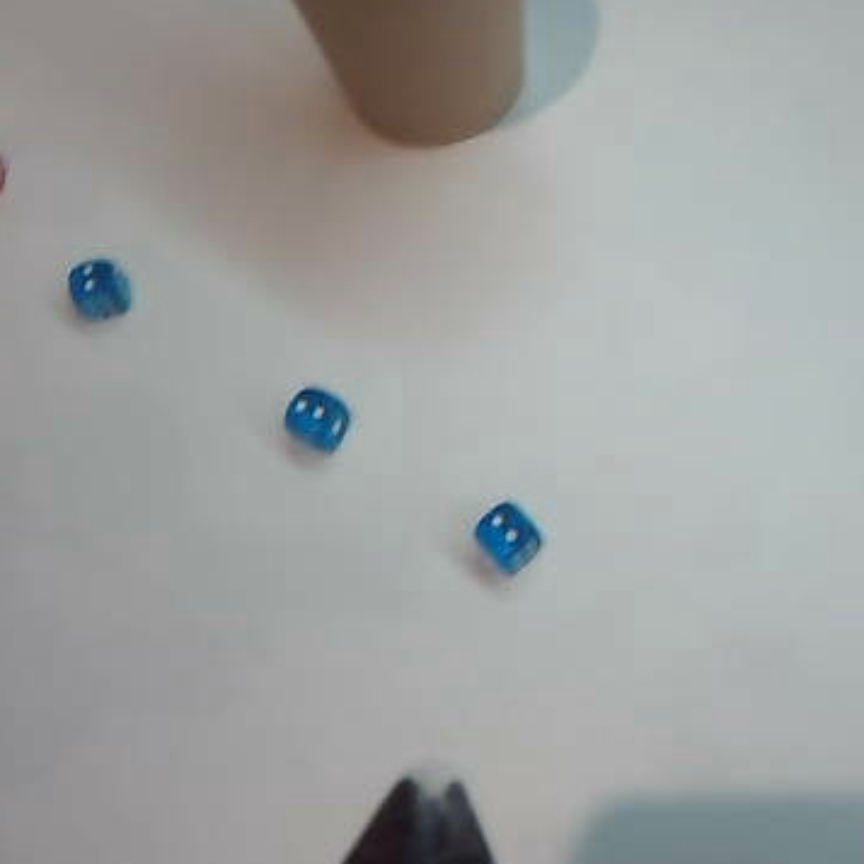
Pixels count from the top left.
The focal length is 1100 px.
Q1. If the end effector travels 66 millimeters straight along where it's pointed, does it stop short of the blue die at column 509, row 538? Yes or no?
A1. yes

Q2. Are you pointing at the blue die at column 509, row 538 closely enough that the miss is under 43 millimeters? Yes or no?
A2. no

